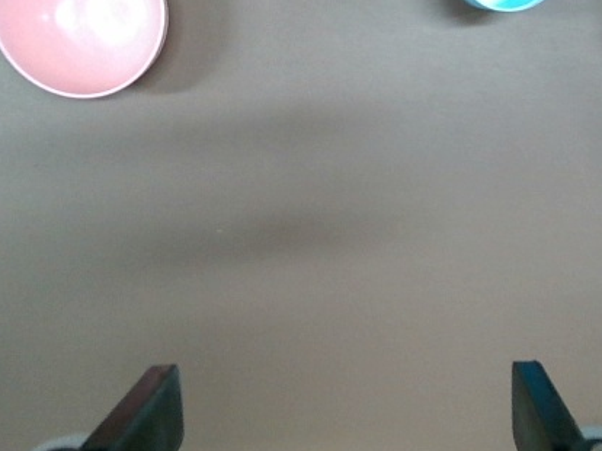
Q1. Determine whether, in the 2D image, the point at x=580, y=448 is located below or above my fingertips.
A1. below

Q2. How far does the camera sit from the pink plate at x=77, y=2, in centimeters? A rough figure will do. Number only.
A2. 47

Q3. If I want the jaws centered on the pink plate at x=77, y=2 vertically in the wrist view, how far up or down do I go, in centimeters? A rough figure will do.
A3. up 16

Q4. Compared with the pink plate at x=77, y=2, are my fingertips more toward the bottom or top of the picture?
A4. bottom

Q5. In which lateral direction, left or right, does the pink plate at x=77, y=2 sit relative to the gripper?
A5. left

